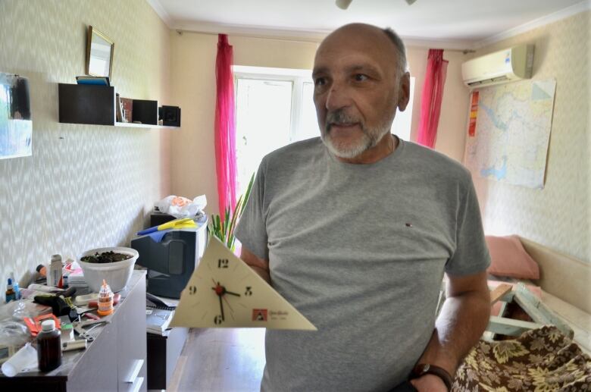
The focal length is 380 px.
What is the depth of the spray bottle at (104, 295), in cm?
140.1
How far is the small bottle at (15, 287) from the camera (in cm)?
136.3
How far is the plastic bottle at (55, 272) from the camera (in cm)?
153.6
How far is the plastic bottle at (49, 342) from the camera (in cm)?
105.3
